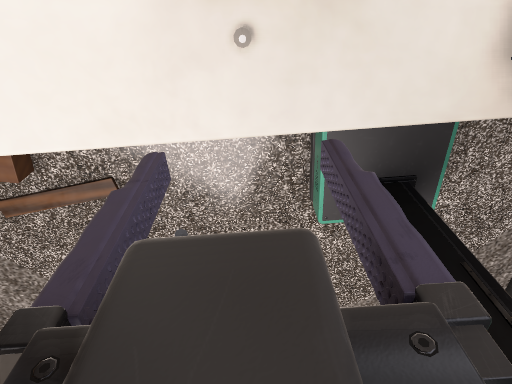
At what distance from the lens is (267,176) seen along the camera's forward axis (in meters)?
1.256

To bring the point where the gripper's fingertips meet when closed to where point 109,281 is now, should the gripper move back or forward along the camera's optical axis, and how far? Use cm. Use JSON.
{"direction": "back", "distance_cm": 7.3}

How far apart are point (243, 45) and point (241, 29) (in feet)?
0.051

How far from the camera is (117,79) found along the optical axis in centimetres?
36.5

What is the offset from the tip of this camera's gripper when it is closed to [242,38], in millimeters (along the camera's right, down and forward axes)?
(-8, -146, 166)

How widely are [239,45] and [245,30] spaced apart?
0.053 ft

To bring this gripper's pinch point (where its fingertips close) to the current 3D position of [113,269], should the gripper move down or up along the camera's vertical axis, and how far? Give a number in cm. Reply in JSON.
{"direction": "down", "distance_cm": 4.1}

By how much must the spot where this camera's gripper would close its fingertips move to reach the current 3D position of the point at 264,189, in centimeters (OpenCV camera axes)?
(4.1, 0.7, 112.0)

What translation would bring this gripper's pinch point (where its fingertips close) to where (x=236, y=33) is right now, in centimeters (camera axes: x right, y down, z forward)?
(-1.5, -15.3, 16.9)

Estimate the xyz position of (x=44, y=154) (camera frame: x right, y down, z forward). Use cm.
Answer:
(-78.9, -14.0, 117.4)

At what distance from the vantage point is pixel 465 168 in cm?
126.6

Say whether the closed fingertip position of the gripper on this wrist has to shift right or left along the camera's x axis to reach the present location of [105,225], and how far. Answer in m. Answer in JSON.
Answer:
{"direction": "left", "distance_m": 0.046}

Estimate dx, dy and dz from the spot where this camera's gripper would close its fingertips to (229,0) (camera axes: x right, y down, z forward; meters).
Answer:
(-0.021, -0.182, 0.160)

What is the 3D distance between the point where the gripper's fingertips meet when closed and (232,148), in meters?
1.032

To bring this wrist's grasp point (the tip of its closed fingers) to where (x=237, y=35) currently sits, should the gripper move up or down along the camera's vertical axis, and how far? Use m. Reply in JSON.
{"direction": "up", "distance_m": 0.150}

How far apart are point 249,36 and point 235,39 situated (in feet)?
0.050

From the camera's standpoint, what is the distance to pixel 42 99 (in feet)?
1.229

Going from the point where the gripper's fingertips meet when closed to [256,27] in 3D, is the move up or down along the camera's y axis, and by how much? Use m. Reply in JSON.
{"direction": "up", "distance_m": 0.162}

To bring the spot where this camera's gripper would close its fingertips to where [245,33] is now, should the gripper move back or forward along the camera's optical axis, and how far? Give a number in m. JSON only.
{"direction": "forward", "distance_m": 0.166}

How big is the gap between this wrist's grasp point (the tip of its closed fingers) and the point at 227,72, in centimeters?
23.4
